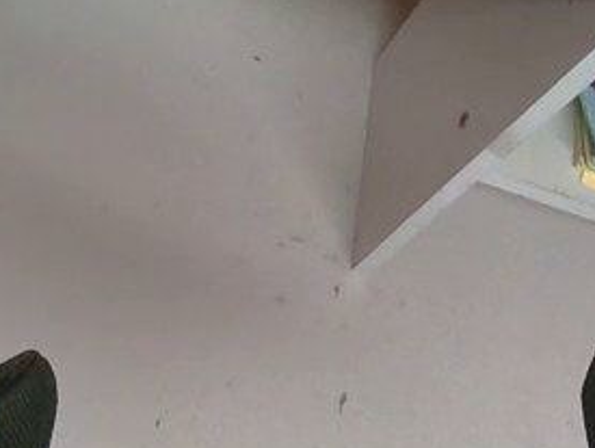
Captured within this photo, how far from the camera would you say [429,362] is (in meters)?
0.468

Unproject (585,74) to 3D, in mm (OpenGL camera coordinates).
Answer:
(106, 55, -312)

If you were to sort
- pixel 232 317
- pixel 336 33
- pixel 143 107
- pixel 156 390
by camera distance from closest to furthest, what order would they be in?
pixel 156 390 → pixel 232 317 → pixel 143 107 → pixel 336 33

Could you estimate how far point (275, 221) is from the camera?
0.472 metres

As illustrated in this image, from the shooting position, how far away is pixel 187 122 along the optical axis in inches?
18.84

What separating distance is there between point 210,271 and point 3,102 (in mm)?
137

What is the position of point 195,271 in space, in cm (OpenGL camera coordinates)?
(-5.2, -2.5, -44.2)

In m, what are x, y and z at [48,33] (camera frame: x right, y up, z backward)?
(-0.135, 0.103, -0.471)

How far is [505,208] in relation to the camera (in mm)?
536

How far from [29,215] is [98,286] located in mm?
49

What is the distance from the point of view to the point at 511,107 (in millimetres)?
348

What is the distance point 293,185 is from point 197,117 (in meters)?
0.065

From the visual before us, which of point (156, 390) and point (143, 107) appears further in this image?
point (143, 107)

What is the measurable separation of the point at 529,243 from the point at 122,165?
253 mm

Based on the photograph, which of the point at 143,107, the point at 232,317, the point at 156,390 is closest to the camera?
the point at 156,390

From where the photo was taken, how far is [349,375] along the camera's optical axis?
447 millimetres

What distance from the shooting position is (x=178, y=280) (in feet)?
1.430

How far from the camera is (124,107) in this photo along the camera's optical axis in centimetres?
46.9

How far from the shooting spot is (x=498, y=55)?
375 mm

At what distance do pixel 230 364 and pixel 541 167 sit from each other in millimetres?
179

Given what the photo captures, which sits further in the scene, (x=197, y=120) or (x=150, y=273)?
(x=197, y=120)

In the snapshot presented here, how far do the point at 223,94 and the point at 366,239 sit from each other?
0.119 meters

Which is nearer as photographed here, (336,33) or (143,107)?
(143,107)
